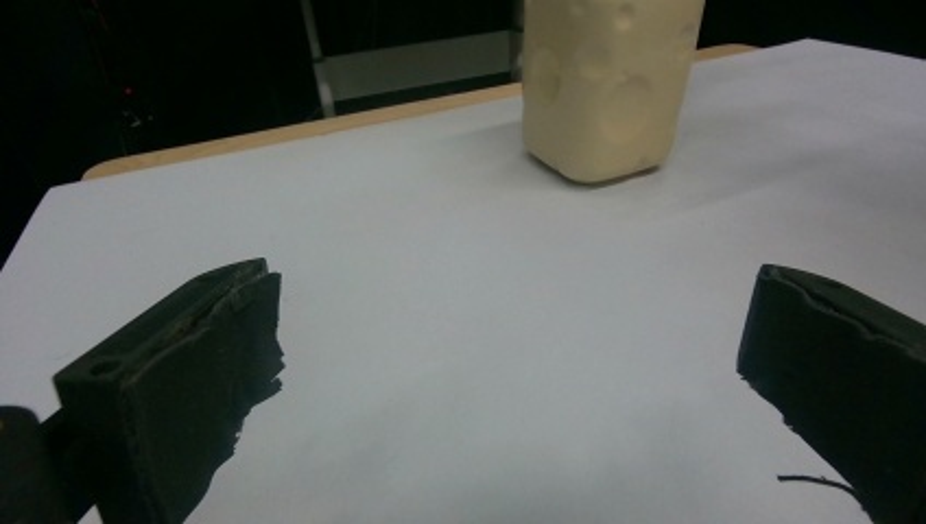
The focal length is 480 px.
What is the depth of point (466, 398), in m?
0.179
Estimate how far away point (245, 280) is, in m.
0.079
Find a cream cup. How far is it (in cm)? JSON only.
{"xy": [608, 84], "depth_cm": 26.1}
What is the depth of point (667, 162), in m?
0.330
